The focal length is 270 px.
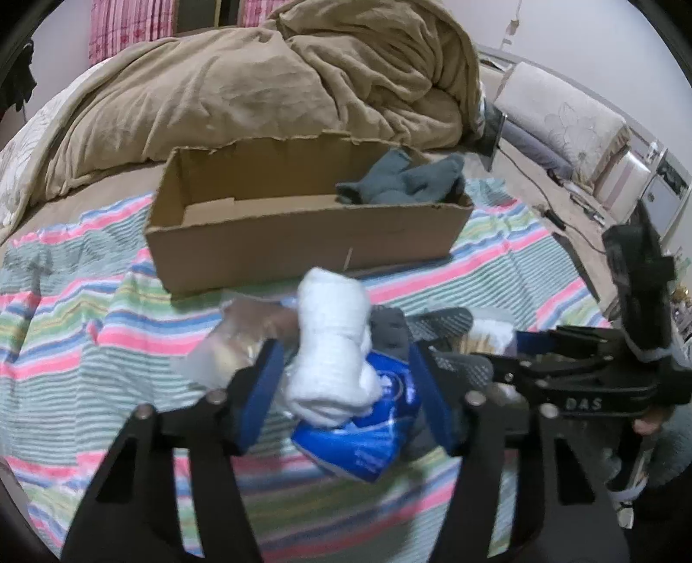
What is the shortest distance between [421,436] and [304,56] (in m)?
0.556

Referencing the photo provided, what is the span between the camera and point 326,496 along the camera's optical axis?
0.433ft

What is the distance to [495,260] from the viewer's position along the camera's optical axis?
0.824 ft

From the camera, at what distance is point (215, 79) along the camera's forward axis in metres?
0.291

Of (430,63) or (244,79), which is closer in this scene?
(244,79)

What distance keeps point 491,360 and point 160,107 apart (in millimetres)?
506

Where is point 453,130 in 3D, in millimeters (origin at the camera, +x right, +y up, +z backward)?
(262, 355, -520)

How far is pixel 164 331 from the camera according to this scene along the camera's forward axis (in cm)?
15.8

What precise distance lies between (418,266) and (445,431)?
0.181 m

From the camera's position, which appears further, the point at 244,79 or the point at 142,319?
the point at 244,79

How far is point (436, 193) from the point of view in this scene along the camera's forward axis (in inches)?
7.96

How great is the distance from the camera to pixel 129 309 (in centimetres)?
14.5

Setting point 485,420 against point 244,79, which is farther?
point 244,79

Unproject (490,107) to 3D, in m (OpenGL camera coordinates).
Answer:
(0.426, 0.501, -0.563)

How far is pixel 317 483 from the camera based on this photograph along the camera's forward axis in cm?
13.5

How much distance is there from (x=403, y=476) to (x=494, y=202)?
1.359 ft

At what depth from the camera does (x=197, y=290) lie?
0.586 ft

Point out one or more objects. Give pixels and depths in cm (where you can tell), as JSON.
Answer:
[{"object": "open cardboard box", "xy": [303, 234], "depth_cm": 16.6}, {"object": "white rolled sock", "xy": [333, 347], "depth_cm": 12.4}, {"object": "tan duvet", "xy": [260, 87], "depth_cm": 32.0}, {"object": "crumpled clear bag", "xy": [234, 347]}, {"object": "blue tissue packet", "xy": [368, 429], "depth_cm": 12.5}]
